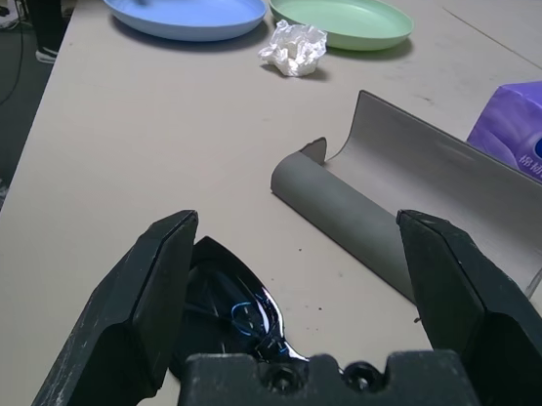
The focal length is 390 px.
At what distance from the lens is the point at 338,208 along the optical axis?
0.22 metres

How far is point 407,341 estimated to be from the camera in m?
0.19

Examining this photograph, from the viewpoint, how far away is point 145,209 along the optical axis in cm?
22.6

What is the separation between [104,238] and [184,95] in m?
0.17

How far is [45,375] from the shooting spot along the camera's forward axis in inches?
5.99

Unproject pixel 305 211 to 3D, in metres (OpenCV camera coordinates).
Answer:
(0.021, 0.005, 0.240)

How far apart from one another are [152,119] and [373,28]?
0.36m

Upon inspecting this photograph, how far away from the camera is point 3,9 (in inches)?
80.68

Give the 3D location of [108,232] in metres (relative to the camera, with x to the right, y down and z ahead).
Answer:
(-0.089, 0.016, 0.208)

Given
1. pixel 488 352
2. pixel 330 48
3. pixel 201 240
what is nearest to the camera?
pixel 488 352

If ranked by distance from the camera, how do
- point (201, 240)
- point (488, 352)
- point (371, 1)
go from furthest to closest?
point (371, 1), point (201, 240), point (488, 352)

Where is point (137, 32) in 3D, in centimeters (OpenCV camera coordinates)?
(-14.5, -18.5, 40.7)

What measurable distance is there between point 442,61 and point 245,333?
0.45 meters

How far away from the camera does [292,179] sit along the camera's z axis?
0.24 m

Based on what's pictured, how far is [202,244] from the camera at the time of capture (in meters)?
0.20

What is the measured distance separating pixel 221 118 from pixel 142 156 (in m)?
0.08

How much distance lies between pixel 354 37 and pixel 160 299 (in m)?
0.41

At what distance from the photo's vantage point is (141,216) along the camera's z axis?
22.1 centimetres

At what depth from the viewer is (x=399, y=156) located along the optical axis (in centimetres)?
27.3

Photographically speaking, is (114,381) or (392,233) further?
(392,233)

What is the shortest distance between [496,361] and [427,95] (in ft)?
1.24

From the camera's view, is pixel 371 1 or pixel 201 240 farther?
pixel 371 1

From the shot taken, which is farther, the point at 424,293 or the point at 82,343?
the point at 424,293
